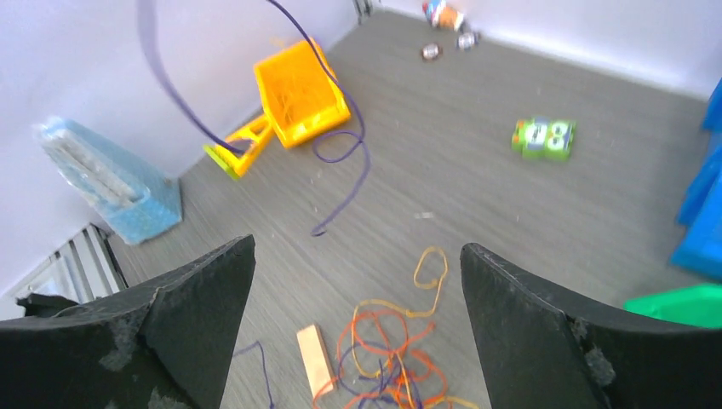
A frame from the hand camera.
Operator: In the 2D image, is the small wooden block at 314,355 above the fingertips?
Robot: no
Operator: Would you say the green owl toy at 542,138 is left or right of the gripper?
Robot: right
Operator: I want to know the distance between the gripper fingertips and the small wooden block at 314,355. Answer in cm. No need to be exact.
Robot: 31
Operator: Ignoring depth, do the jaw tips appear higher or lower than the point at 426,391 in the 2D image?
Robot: higher
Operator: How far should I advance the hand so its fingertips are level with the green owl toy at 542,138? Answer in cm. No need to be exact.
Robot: 28
